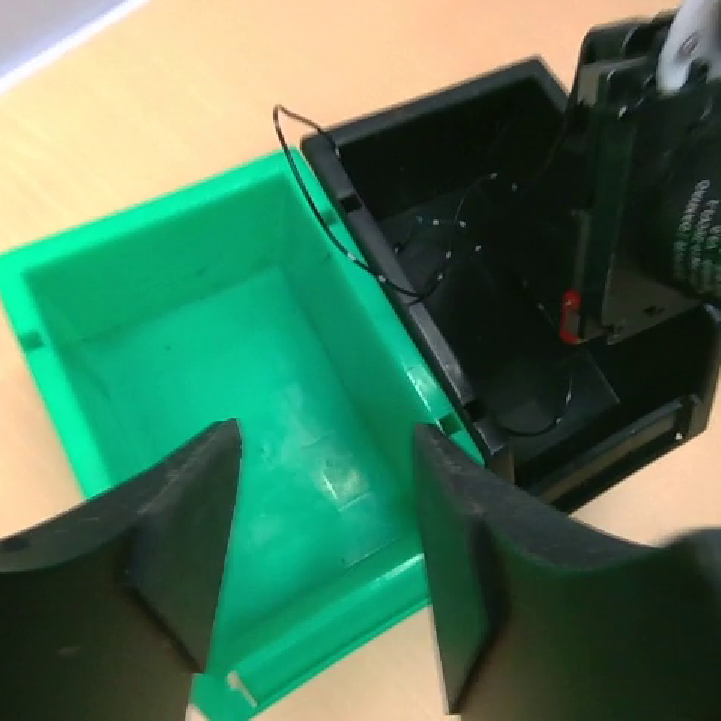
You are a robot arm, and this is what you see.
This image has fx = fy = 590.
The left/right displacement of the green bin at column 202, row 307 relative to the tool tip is 6.4 centimeters to the left.
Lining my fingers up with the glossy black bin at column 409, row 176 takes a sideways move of 3.5 centimeters to the right.
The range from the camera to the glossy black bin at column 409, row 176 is 27.7 centimeters.
